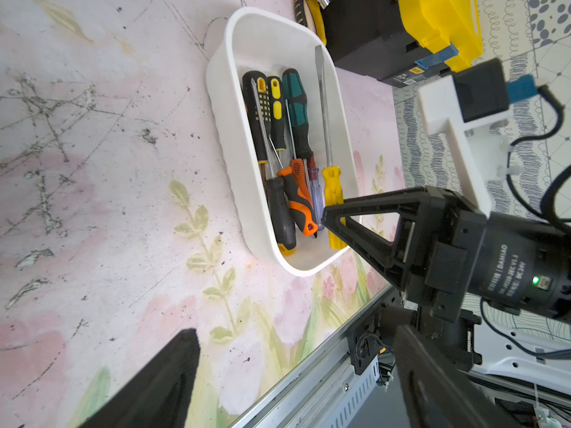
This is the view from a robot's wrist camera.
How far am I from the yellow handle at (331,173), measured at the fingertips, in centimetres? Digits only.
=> 14.1
